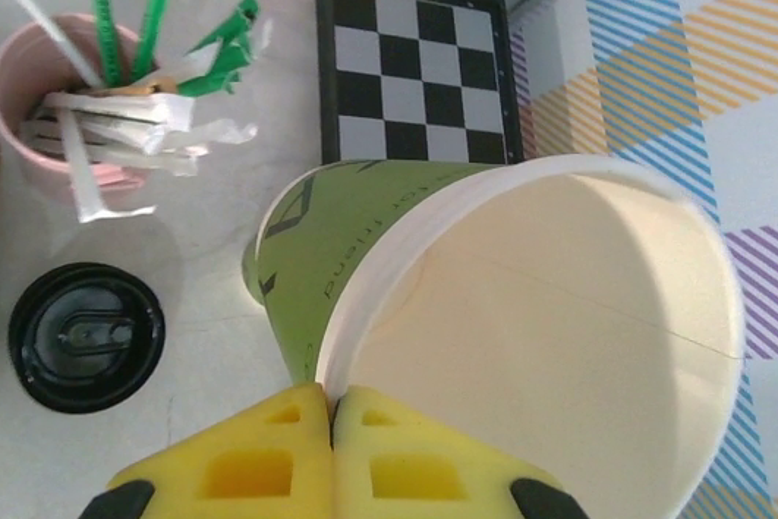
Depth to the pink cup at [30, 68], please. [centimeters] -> Roughly 35.1 cm.
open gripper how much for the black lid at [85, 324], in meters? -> 0.089 m, roughly.
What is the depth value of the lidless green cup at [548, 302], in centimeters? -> Around 14.9 cm.
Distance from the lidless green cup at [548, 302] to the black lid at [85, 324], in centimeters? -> Estimated: 30.2 cm.
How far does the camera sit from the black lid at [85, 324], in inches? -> Looks like 14.3 in.
